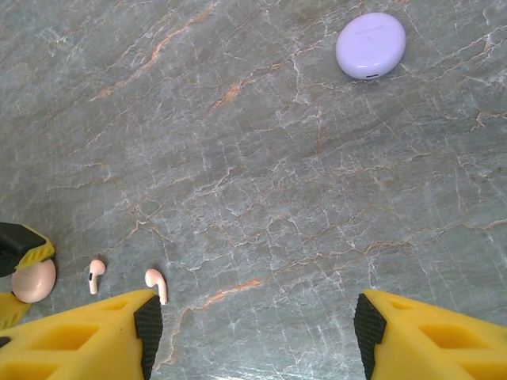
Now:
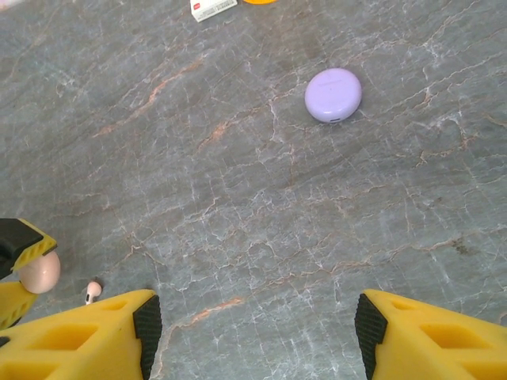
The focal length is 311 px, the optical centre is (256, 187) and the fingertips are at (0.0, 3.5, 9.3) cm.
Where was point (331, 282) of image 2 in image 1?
[365, 263]
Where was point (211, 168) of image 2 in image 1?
[224, 134]
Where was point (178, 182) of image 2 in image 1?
[187, 150]
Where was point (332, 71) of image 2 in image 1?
[370, 16]
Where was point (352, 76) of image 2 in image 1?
[395, 21]
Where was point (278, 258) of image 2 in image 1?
[302, 236]
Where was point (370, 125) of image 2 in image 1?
[414, 82]
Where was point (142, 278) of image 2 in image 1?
[149, 256]
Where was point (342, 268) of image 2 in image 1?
[378, 248]
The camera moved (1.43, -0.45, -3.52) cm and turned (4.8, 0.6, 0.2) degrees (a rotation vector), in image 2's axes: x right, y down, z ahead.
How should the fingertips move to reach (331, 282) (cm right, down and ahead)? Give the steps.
Same point in image 1: (365, 263)
Lens distortion: small
With the camera's turn undone = (365, 263) rotated by (-4.8, -0.6, -0.2) degrees = (364, 291)
Parallax in x = 364 - 331 = 33 px
Pixels from centre = 364 - 256 = 108 px
Depth = (focal length * move right - pixels from centre * move ahead) / parallax = (311 * 1.43 - 108 * (-3.52)) / 33 = (444.73 - (-380.16)) / 33 = 824.89 / 33 = 25.0 cm
Right of the camera = (x - centre x) * depth / focal length = (331 - 256) * 25.0 / 311 = 6.0 cm
Down from the camera = (y - centre y) * depth / focal length = (282 - 187) * 25.0 / 311 = 7.6 cm
Offset = (right, down, depth) - fingertips = (6.0, 7.6, 25.0) - (0.0, 3.5, 9.3) = (6.0, 4.1, 15.7) cm
Between the fingers? no
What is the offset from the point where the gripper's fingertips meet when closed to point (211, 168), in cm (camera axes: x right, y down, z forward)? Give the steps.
Same point in image 1: (224, 134)
Lens distortion: small
With the camera's turn undone = (224, 134) rotated by (-4.8, -0.6, -0.2) degrees = (221, 161)
Parallax in x = 221 - 211 = 10 px
Pixels from centre = 221 - 256 = -35 px
Depth = (focal length * move right - pixels from centre * move ahead) / parallax = (311 * 1.43 - (-35) * (-3.52)) / 10 = (444.73 - 123.2) / 10 = 321.53 / 10 = 32.2 cm
Right of the camera = (x - centre x) * depth / focal length = (211 - 256) * 32.2 / 311 = -4.7 cm
Down from the camera = (y - centre y) * depth / focal length = (168 - 187) * 32.2 / 311 = -2.0 cm
Offset = (right, down, depth) - fingertips = (-4.7, -2.0, 32.2) - (0.0, 3.5, 9.3) = (-4.7, -5.5, 22.9) cm
Between the fingers? no
